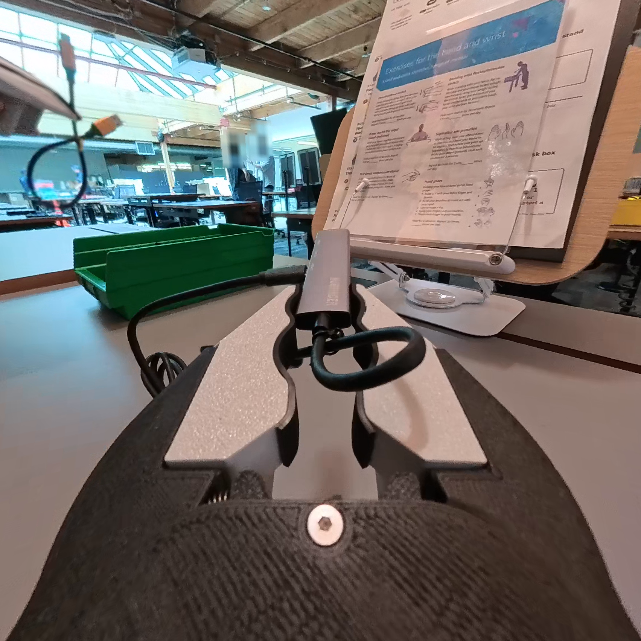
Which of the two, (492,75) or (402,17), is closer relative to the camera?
(492,75)

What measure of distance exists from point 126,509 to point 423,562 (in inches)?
2.04

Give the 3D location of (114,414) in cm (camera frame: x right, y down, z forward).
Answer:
(-17.4, 7.9, 26.3)

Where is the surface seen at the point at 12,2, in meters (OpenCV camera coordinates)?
(-3.480, -3.619, 3.408)

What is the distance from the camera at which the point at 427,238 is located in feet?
1.118

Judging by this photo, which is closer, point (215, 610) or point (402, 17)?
point (215, 610)

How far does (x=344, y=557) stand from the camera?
4.7 cm

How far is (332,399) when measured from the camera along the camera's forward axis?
27.0 centimetres

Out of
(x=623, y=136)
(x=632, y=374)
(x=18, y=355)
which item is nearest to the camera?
(x=623, y=136)

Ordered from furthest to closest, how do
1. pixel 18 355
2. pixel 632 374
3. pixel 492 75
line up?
pixel 18 355
pixel 492 75
pixel 632 374

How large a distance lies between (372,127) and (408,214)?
15.5 centimetres

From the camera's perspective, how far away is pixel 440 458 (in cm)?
6.4

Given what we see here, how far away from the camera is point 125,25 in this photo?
163.65 inches

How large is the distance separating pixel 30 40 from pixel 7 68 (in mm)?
6763

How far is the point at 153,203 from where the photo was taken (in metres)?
4.002

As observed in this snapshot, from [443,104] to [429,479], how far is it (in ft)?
1.443

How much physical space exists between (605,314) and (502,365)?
23.8 cm

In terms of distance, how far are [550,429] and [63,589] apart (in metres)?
0.281

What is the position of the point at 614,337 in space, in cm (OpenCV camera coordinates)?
(35.0, 1.9, 35.5)

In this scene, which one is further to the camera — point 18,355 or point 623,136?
point 18,355

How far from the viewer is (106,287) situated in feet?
1.340

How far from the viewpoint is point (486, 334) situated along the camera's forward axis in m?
0.364

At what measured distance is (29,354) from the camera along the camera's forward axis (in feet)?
1.195
